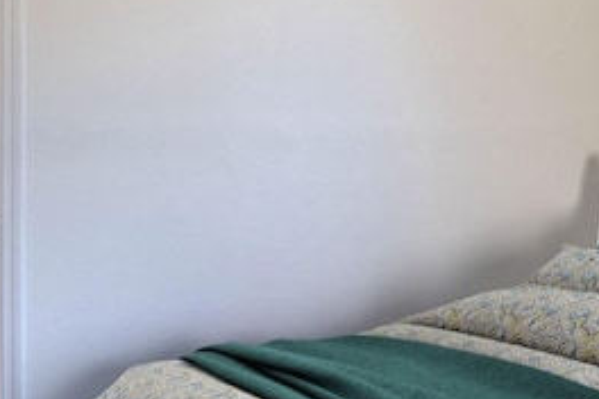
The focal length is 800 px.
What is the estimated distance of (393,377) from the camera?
192 centimetres

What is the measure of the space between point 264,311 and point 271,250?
209 mm

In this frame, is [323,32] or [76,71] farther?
[323,32]

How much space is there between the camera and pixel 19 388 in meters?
2.32

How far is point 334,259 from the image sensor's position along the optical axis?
2924 millimetres

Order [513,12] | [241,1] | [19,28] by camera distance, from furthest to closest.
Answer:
[513,12]
[241,1]
[19,28]

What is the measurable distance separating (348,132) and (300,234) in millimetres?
405

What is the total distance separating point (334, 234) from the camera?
9.57 feet

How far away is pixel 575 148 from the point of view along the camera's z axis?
3473 mm

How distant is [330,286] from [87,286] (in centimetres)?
90

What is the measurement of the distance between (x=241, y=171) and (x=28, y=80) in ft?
2.56

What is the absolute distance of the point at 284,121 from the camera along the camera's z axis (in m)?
2.77

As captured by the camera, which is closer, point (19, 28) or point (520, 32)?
point (19, 28)

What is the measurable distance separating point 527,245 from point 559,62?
2.45ft

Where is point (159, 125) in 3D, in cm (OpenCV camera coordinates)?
(-45, -24, 252)

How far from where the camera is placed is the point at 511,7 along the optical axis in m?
3.27

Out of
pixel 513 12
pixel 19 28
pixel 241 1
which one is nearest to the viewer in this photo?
pixel 19 28

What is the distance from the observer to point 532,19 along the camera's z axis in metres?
3.32

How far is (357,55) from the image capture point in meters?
2.91

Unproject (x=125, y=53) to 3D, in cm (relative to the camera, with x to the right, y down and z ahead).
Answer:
(-54, -46, 244)

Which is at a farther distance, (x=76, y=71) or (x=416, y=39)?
(x=416, y=39)

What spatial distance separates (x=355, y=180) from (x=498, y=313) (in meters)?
0.77

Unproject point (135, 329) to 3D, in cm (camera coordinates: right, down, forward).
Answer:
(-52, 41, 252)
